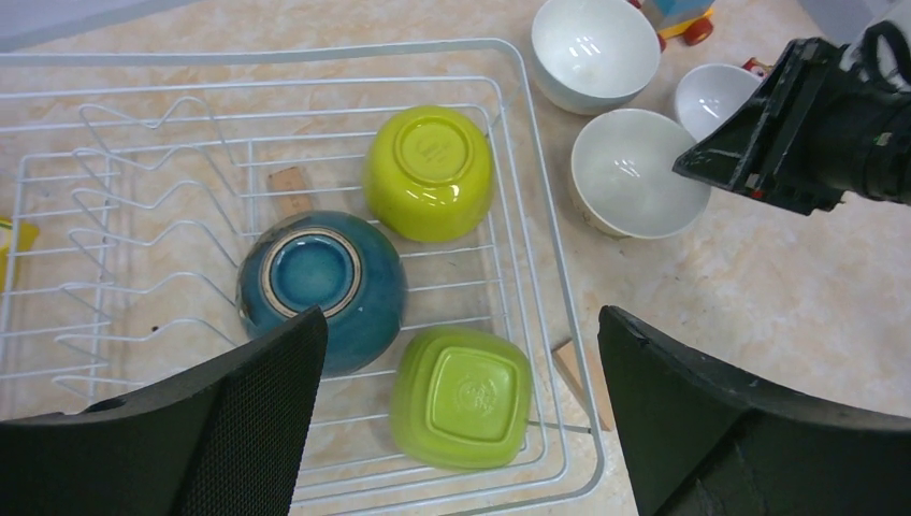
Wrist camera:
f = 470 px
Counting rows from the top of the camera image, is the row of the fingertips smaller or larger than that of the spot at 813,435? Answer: Smaller.
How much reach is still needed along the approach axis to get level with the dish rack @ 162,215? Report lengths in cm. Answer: Approx. 19.2 cm.
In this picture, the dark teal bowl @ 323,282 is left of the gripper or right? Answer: Left.
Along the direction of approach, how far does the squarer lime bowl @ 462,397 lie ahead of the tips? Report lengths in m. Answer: Approx. 0.045 m.
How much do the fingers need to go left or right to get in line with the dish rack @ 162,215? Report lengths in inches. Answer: Left 9.8 in.
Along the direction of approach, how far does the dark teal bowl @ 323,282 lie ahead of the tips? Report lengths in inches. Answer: Approx. 3.7 in.
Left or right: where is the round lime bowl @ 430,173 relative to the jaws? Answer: Left.
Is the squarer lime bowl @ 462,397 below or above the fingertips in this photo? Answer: Below.
